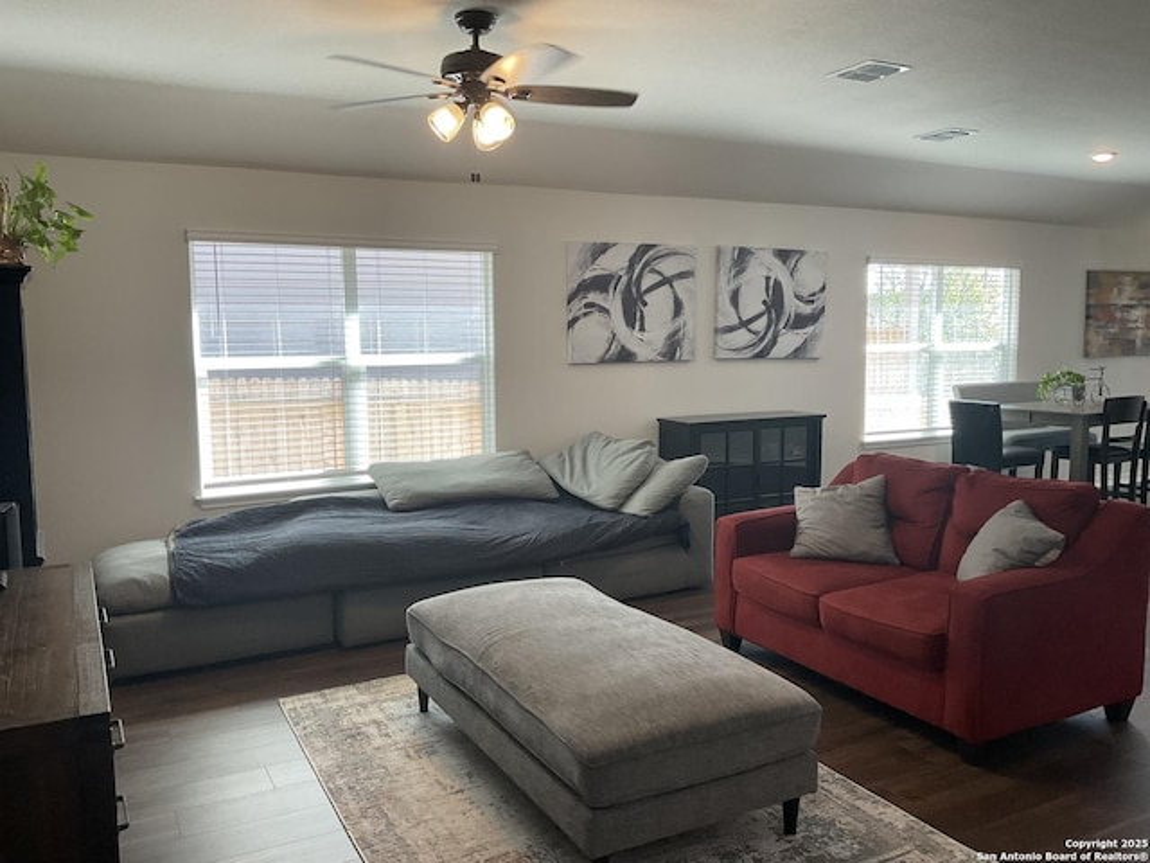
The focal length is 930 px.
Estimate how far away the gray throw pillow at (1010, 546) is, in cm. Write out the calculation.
Opposite edges: (958, 563), (1065, 542)
Physical size: about 38.5 cm
Size in pixels = sqrt((1065 - 958)^2 + (563 - 542)^2) = 109 px
Distance = focal length * physical size / size in pixels = 930 * 38.5 / 109 = 328.5 cm
